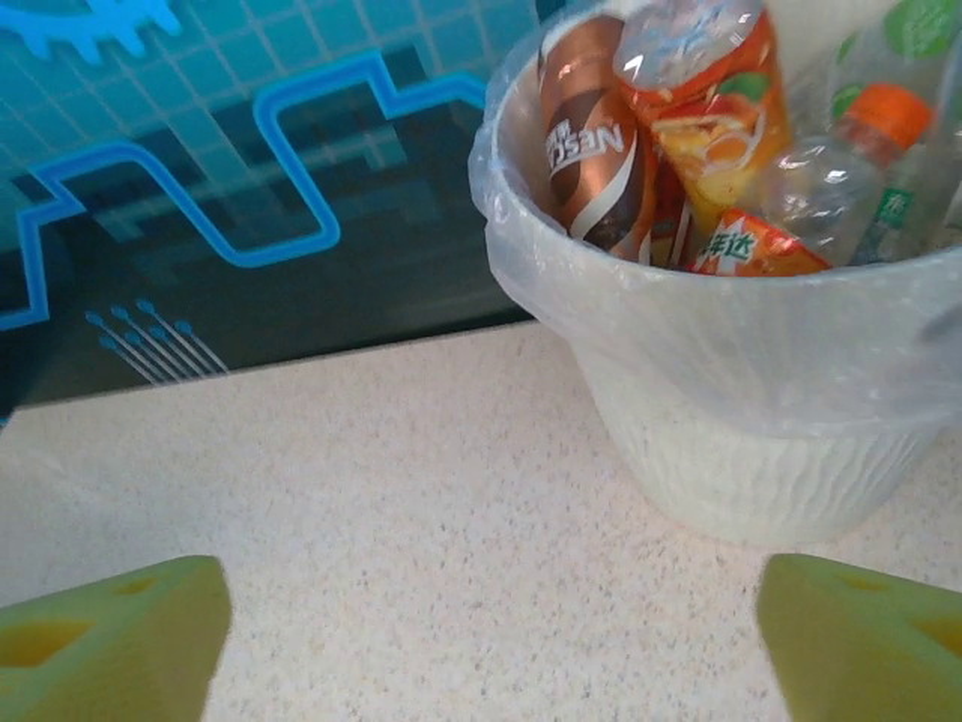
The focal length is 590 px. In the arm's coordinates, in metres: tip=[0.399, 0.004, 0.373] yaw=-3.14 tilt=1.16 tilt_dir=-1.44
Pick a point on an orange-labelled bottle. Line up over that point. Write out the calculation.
Orange-labelled bottle: at (704, 106)
Going straight down, the gripper lands: below the image
Offset right in the image ≈ 0.079 m
Offset up in the image ≈ 0.207 m
Image right, in the arm's axes = (cos(yaw), sin(yaw)) = (cos(-3.14), sin(-3.14)) = (-1.000, -0.002)
Image up, in the arm's axes = (-sin(yaw), cos(yaw)) = (0.002, -1.000)
Move = offset right × image right + offset up × image up = 0.079 × (-1.000, -0.002) + 0.207 × (0.002, -1.000) = (-0.079, -0.207) m
New position = tip + move = (0.399, 0.004) + (-0.079, -0.207) = (0.320, -0.203) m
Length of the move = √((-0.079)² + (-0.207)²) = 0.222 m
Lined up before moving (within 0.02 m)? 0.222 ≥ 0.02, so no
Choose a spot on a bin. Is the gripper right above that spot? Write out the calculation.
Bin: at (752, 391)
Going straight down, the gripper lands: below the image
Offset right in the image ≈ 0.072 m
Offset up in the image ≈ 0.105 m
Image right, in the arm's axes = (cos(yaw), sin(yaw)) = (cos(-3.14), sin(-3.14)) = (-1.000, -0.002)
Image up, in the arm's axes = (-sin(yaw), cos(yaw)) = (0.002, -1.000)
Move = offset right × image right + offset up × image up = 0.072 × (-1.000, -0.002) + 0.105 × (0.002, -1.000) = (-0.072, -0.105) m
New position = tip + move = (0.399, 0.004) + (-0.072, -0.105) = (0.327, -0.101) m
Length of the move = √((-0.072)² + (-0.105)²) = 0.127 m
Lined up (within 0.02 m)? 0.127 ≥ 0.02, so no
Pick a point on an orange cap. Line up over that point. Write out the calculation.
Orange cap: at (892, 115)
Going straight down, the gripper lands: below the image
Offset right in the image ≈ 0.151 m
Offset up in the image ≈ 0.200 m
Image right, in the arm's axes = (cos(yaw), sin(yaw)) = (cos(-3.14), sin(-3.14)) = (-1.000, -0.002)
Image up, in the arm's axes = (-sin(yaw), cos(yaw)) = (0.002, -1.000)
Move = offset right × image right + offset up × image up = 0.151 × (-1.000, -0.002) + 0.200 × (0.002, -1.000) = (-0.151, -0.200) m
New position = tip + move = (0.399, 0.004) + (-0.151, -0.200) = (0.248, -0.196) m
Length of the move = √((-0.151)² + (-0.200)²) = 0.251 m
Lined up before moving (within 0.02 m)? 0.251 ≥ 0.02, so no
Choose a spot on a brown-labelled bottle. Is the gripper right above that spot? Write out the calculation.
Brown-labelled bottle: at (589, 139)
Going straight down, the gripper lands: below the image
Offset right in the image ≈ 0.031 m
Offset up in the image ≈ 0.233 m
Image right, in the arm's axes = (cos(yaw), sin(yaw)) = (cos(-3.14), sin(-3.14)) = (-1.000, -0.002)
Image up, in the arm's axes = (-sin(yaw), cos(yaw)) = (0.002, -1.000)
Move = offset right × image right + offset up × image up = 0.031 × (-1.000, -0.002) + 0.233 × (0.002, -1.000) = (-0.031, -0.233) m
New position = tip + move = (0.399, 0.004) + (-0.031, -0.233) = (0.368, -0.229) m
Length of the move = √((-0.031)² + (-0.233)²) = 0.235 m
Lined up (within 0.02 m)? 0.235 ≥ 0.02, so no
